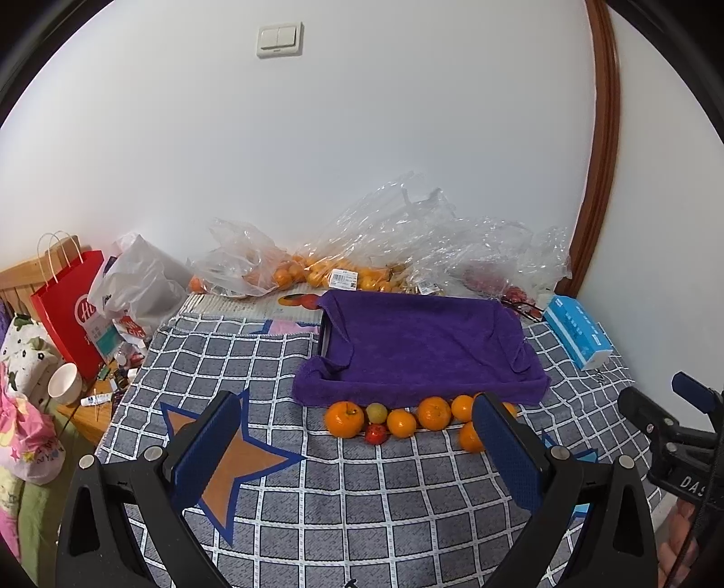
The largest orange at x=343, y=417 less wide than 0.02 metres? No.
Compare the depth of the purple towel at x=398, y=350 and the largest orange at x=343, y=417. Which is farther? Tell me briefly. The purple towel, by depth.
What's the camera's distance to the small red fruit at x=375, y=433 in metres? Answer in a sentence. That's 0.284 metres.
